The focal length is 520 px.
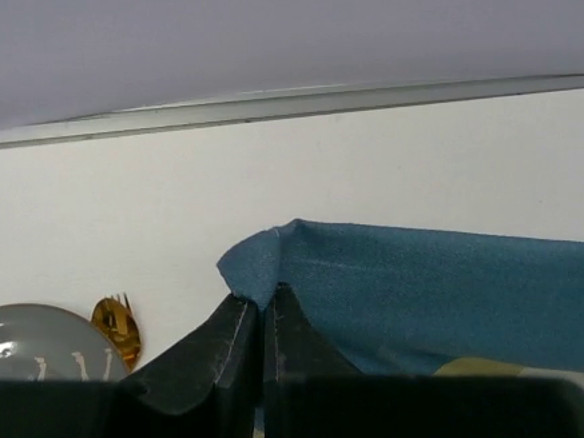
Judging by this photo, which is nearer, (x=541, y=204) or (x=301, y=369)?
(x=301, y=369)

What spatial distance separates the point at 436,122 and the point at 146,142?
367 millimetres

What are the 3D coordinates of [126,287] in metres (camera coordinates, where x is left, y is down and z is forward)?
(0.165, 0.068, 0.514)

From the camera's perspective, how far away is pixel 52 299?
49.8 cm

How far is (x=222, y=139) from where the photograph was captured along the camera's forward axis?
622 mm

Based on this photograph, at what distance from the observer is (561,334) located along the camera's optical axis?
0.174m

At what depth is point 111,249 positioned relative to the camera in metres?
0.532

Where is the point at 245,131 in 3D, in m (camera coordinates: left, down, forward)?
(0.057, -0.105, 0.633)

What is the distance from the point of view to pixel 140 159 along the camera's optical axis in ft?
1.945

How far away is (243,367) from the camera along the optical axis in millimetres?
84

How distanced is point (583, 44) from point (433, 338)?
73.2 centimetres

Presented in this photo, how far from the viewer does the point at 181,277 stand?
0.527 m

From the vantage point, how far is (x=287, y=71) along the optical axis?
64.3 centimetres

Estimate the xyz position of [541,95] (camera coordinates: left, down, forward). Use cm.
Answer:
(-35.2, -17.4, 74.0)

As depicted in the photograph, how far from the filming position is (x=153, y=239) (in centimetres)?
54.4

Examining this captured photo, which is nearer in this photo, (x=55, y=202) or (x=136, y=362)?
(x=136, y=362)

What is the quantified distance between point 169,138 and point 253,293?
0.516m

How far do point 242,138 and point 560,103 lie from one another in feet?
1.491

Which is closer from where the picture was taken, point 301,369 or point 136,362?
point 301,369

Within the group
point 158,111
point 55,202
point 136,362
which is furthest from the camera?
point 158,111

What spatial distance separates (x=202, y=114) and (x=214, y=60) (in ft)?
0.241

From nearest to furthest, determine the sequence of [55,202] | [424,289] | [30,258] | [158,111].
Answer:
[424,289] → [30,258] → [55,202] → [158,111]

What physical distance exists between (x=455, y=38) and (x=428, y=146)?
5.52 inches
